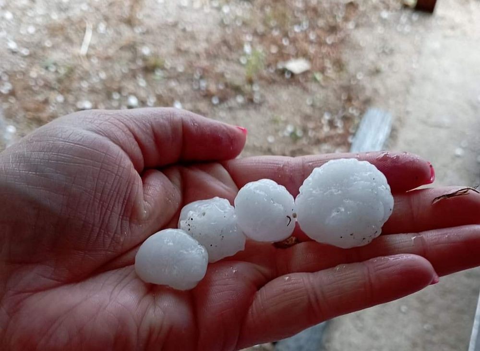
Which is closer to where the photo was taken from, point (11, 185) or the small twig at (86, 39)? Answer: point (11, 185)
Which is closer to where the photo was taken from, point (23, 214) or point (471, 92)? Answer: point (23, 214)
So how far away from us is point (67, 198) in this picture in cm? Answer: 85.3 centimeters
how far between the small twig at (86, 39) and point (23, 214)
Report lengths in cm. Answer: 65.1 centimeters
What's the as-the-crow-flies distance from point (471, 92) to point (67, 198) in cm? Answer: 83.2 centimeters
